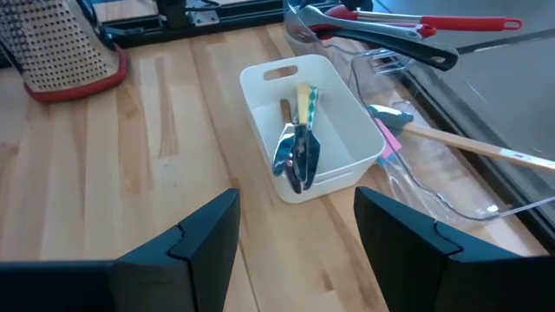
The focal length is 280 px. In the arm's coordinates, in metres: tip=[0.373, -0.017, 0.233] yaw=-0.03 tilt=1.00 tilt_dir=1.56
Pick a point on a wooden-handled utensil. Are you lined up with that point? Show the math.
Wooden-handled utensil: pixel (469, 145)
Going straight down, the gripper lands at: (290, 304)
Error right in the image ≈ 0.224 m
Error up in the image ≈ 0.167 m
Image right, in the arm's axes = (cos(yaw), sin(yaw)) = (cos(-0.03), sin(-0.03)) = (1.000, -0.030)
Image up, in the arm's axes = (-sin(yaw), cos(yaw)) = (0.030, 1.000)
Move = error right × image right + error up × image up = 0.224 × (1.000, -0.030) + 0.167 × (0.030, 1.000) = (0.229, 0.160) m
Goal = tip + move = (0.373, -0.017) + (0.229, 0.160) = (0.602, 0.143) m
Distance to move = √(0.229² + 0.160²) = 0.279 m
Lined up (within 0.02 m)? 0.279 ≥ 0.02, so no
